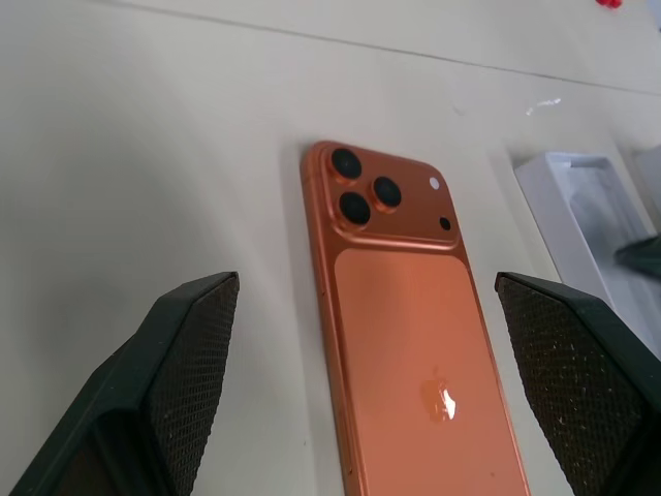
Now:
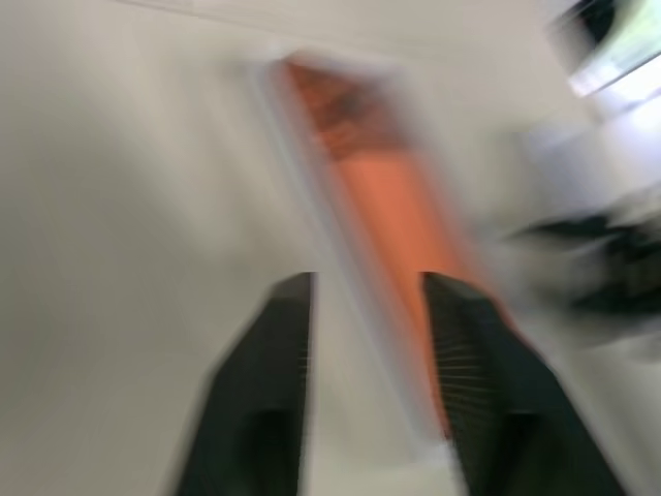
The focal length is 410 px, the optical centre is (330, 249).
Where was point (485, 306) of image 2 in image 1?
on the gripper
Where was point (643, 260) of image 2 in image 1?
out of view
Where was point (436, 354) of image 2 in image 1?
on the gripper
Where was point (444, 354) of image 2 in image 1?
on the gripper
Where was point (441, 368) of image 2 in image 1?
on the gripper
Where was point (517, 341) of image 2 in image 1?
on the gripper
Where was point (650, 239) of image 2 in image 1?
out of view
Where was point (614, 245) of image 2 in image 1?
out of view
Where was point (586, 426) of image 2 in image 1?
on the gripper
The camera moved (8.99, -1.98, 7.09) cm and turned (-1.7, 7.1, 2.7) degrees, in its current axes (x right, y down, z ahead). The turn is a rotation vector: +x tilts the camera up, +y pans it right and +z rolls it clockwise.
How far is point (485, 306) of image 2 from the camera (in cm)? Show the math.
In image 1: it moves with the camera, so can't triangulate
Depth ≈ 7.8 cm
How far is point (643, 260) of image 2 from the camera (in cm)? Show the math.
In image 1: out of view, so can't triangulate
Depth ≈ 22.4 cm
